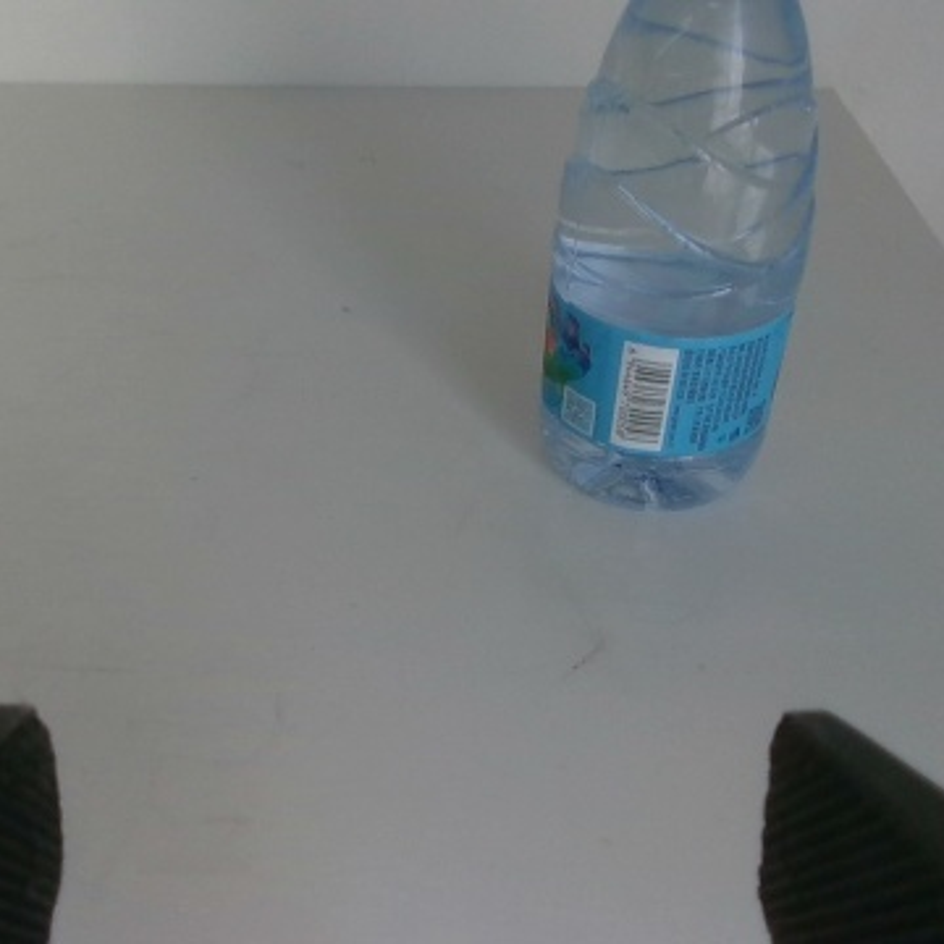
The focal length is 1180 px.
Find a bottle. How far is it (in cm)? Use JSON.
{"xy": [690, 169], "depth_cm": 28.6}
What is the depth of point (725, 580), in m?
0.33
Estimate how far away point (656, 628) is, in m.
0.31
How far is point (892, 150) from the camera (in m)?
0.62
